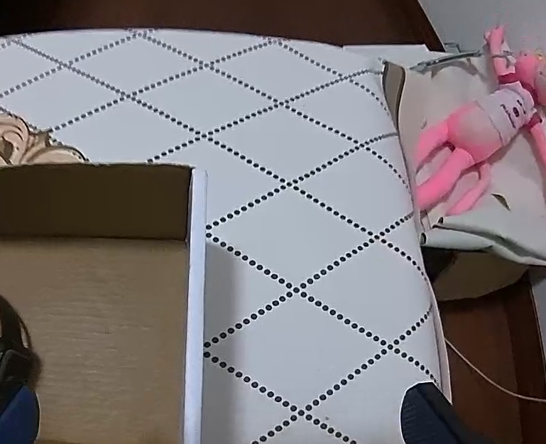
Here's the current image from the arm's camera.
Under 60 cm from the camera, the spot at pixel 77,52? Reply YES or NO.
YES
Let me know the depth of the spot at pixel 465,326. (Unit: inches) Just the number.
29.0
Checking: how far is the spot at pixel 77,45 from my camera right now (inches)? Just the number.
11.7
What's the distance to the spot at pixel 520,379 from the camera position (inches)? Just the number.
27.7
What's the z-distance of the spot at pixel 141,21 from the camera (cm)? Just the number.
94.2
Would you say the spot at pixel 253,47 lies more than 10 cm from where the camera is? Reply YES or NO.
YES
